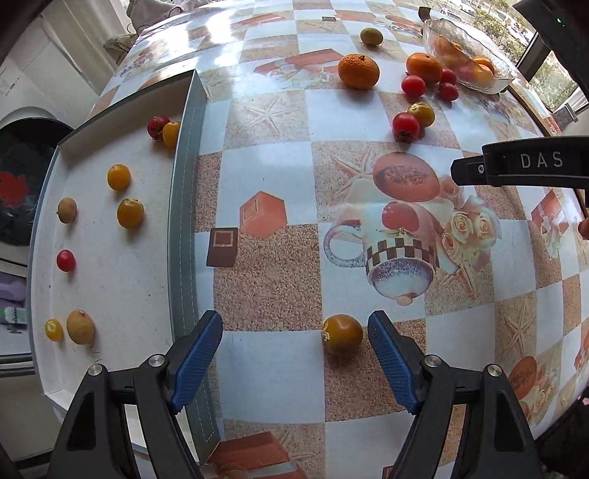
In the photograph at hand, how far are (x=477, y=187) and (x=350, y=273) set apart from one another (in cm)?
13.4

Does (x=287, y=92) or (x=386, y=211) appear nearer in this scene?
(x=386, y=211)

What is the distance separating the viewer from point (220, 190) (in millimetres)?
156

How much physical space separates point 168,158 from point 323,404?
0.691ft

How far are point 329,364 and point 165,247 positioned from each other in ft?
0.43

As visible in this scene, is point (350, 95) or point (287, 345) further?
point (350, 95)

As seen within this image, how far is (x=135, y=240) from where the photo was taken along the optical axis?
146 mm

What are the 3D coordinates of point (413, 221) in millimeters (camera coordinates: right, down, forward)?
(79, -12, 140)

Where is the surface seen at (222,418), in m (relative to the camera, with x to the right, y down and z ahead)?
(-0.048, 0.117, 0.115)

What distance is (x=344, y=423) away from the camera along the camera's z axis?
0.360 feet

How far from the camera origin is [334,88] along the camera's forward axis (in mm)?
176

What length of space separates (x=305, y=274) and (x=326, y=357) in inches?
2.02

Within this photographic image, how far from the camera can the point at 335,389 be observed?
0.12 m

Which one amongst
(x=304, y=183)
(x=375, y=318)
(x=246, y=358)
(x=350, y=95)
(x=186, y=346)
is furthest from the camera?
(x=350, y=95)

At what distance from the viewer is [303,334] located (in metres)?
0.13

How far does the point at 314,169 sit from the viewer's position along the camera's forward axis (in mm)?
154

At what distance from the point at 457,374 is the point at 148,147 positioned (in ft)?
0.85

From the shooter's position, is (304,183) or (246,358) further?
(304,183)

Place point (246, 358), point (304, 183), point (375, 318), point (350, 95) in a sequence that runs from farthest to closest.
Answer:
point (350, 95)
point (304, 183)
point (246, 358)
point (375, 318)

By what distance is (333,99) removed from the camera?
172 mm

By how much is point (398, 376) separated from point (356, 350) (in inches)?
2.10

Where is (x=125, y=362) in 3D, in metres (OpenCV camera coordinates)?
(-0.126, 0.090, 0.121)

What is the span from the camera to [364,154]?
0.16 meters
